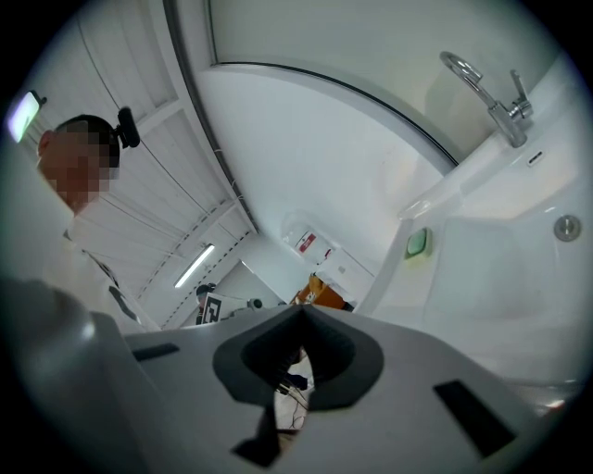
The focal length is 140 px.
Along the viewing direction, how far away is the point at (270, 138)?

About 0.78 m.

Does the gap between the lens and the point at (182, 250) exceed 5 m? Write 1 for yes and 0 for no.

0

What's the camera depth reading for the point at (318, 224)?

About 1.25 m.

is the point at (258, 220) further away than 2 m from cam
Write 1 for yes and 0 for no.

1

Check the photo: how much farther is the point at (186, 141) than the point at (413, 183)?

About 0.77 m.

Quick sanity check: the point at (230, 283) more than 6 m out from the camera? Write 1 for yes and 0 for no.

0

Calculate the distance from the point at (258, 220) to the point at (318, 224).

About 2.31 m.

